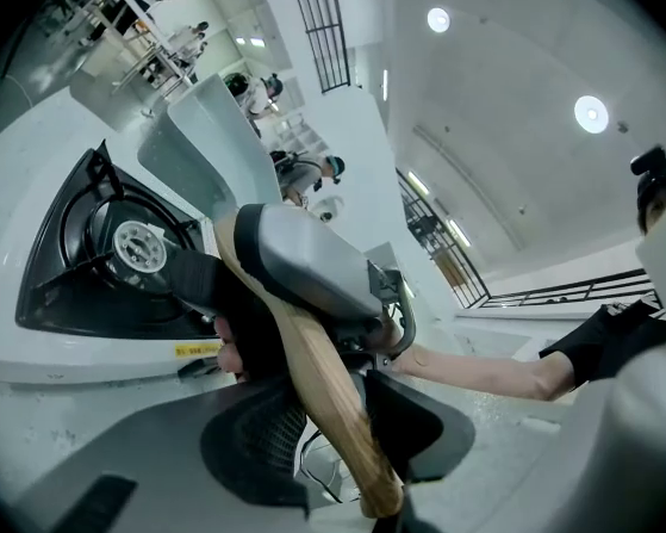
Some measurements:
The surface at [399, 132]: more than 8 meters from the lens or not? Return JSON.
Answer: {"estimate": false}
How much farther from the viewer is the surface at [454, 209] than the surface at [467, 305] in metres? Return JSON.
Answer: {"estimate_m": 2.45}
Is the surface at [400, 159] set back farther from the camera than the surface at [467, 144]? Return JSON.
Answer: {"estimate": true}
At what distance from the camera does the surface at [347, 211] appear in metres? Return JSON.
Answer: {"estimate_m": 2.69}
In three-dimensional space, how far apart are the surface at [467, 144] and the surface at [454, 209] in metres? Return JSON.
Answer: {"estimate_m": 2.45}
